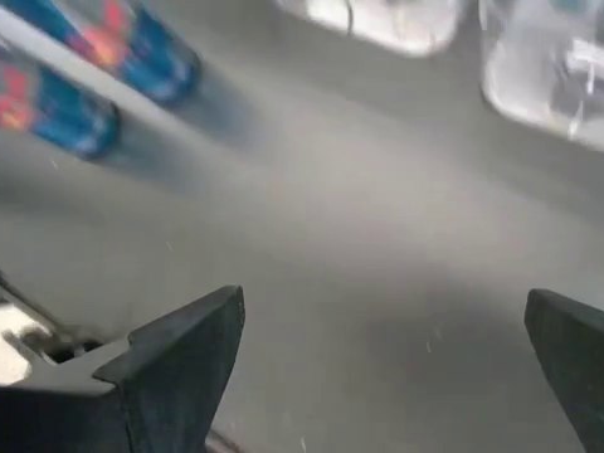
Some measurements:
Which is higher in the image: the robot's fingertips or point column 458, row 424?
the robot's fingertips

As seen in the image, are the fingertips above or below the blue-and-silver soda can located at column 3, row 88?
below

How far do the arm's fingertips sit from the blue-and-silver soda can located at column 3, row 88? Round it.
~27 centimeters

